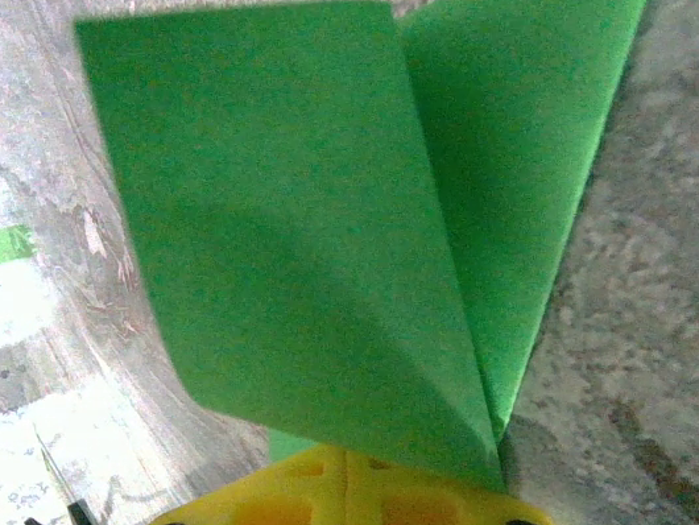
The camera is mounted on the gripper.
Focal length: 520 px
- the surface at (350, 402)–the surface at (391, 44) distance (inches): 1.7
- the surface at (334, 439) distance to camera (inches): 2.8
- the surface at (274, 331) z distance from camera (inches): 2.5
